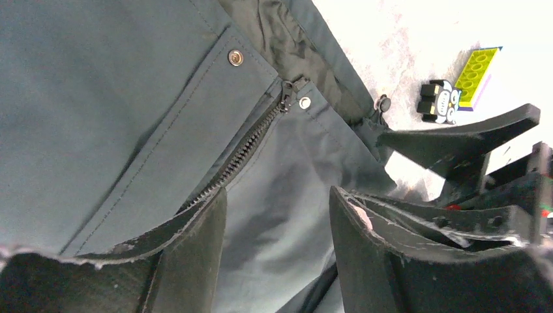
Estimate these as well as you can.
Tell me which of the brick at <476, 68> and the zipper at <242, 153> is more distant from the lens. brick
With pixel <195, 137> as zero, what's the depth of pixel <437, 94>, in cm? Digits only. 15.0
As seen in the photo, which lies farther from the camera: pixel <460, 131> or pixel <463, 75>? pixel <463, 75>
depth from camera for the slider at <285, 99>
In cm, please. Digits only. 23.4
Pixel <56, 279> further away than pixel <177, 124>? True or false? False.
Estimate the distance between the camera and pixel <259, 120>. In cm, please. Digits only. 22.8
If I drew a straight line from the brick at <476, 68> to the slider at <285, 99>, how long would it be, in cm? Digits only. 32.3
